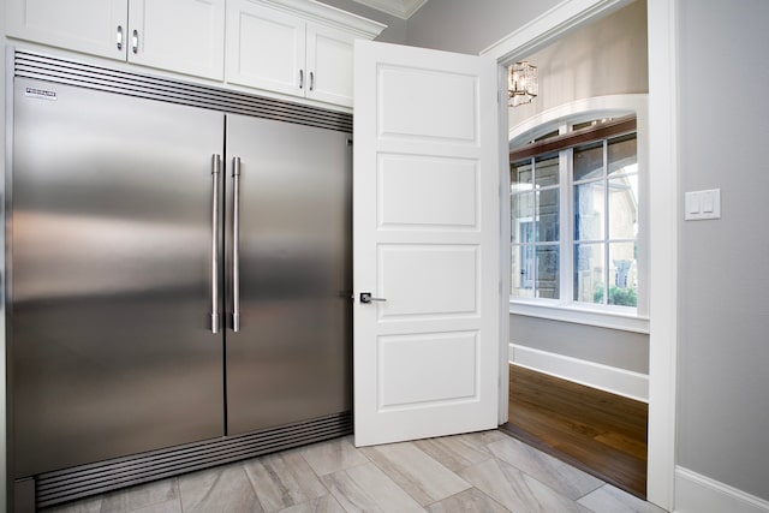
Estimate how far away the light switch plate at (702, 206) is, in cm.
155.9
